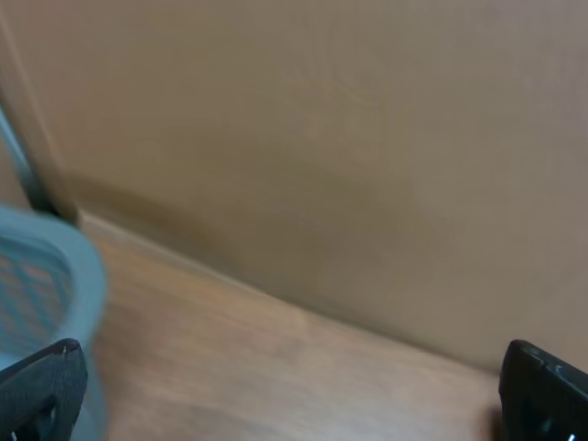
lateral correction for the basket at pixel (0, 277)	left
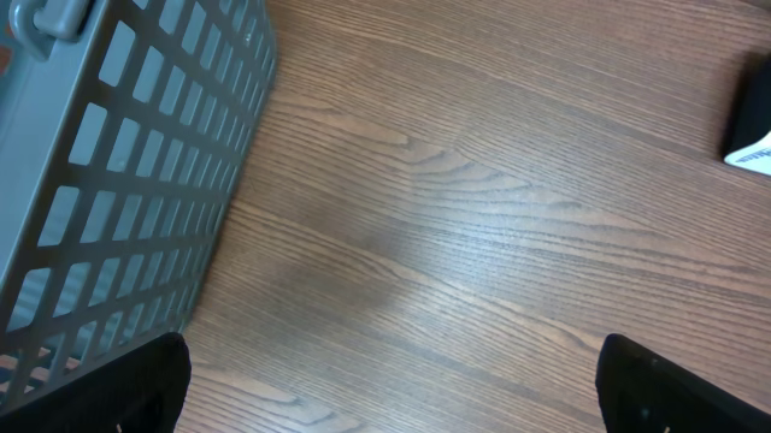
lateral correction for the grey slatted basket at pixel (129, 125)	left
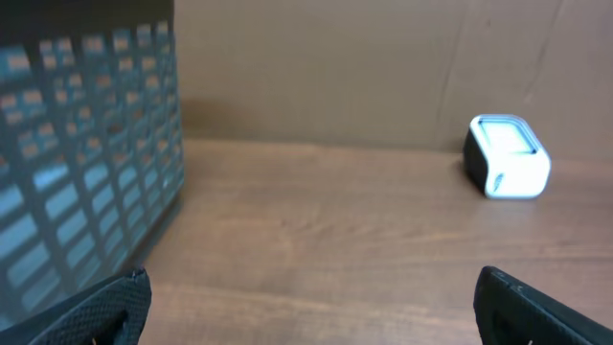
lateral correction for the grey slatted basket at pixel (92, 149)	left
